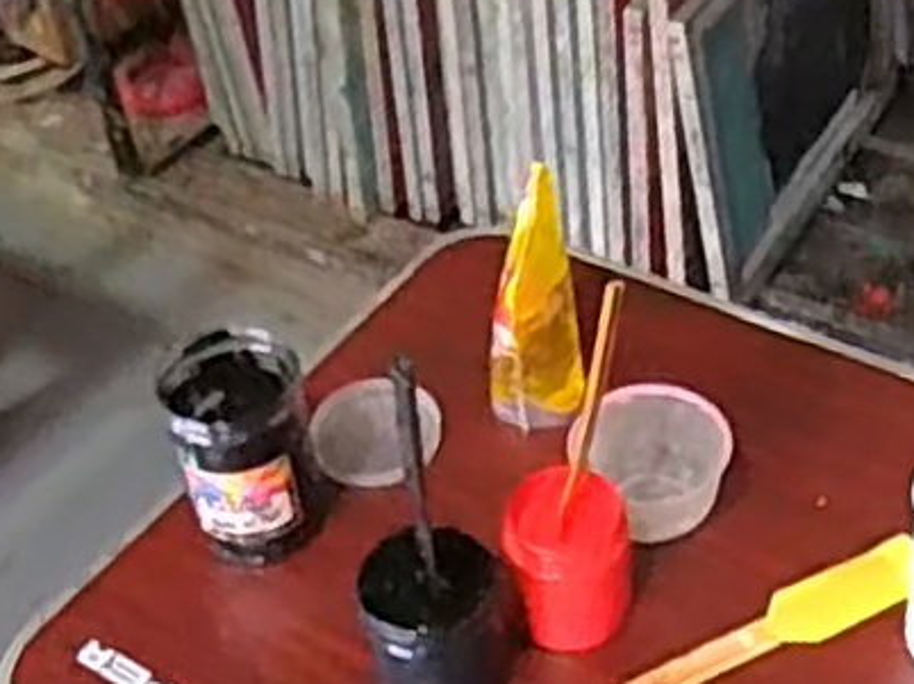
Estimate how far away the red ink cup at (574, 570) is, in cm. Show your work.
Edges: (566, 464), (566, 655)
True span ≈ 12.8 cm
Apparent span = 655 - 464 = 191 px
Focal length ≈ 1450 px
Distance from the camera = focal length · true span / apparent span = 1450 · 12.8 / 191 = 97.2 cm
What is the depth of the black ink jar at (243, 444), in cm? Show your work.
Edges: (210, 330), (278, 559)
True span ≈ 17.0 cm
Apparent span = √((278 - 210)² + (559 - 330)²) = 239 px
Distance from the camera = focal length · true span / apparent span = 1450 · 17.0 / 239 = 103.1 cm
